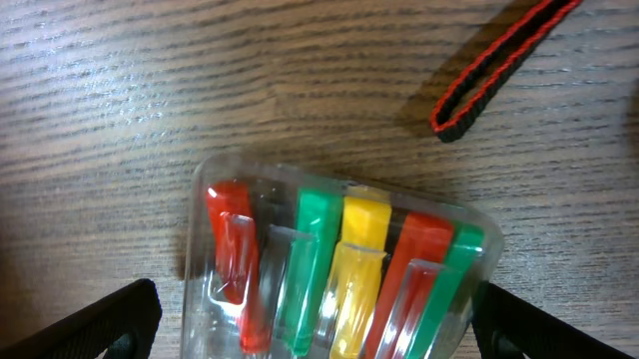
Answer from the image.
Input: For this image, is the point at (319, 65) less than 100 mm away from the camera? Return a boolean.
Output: True
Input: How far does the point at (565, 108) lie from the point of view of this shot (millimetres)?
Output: 79 mm.
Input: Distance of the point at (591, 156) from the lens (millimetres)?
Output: 82 mm.
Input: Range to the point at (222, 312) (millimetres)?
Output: 96 mm.
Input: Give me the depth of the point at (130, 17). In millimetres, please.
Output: 81 mm.
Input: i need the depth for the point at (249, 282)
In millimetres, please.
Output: 88 mm.
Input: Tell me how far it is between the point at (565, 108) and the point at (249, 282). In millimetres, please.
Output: 92 mm.
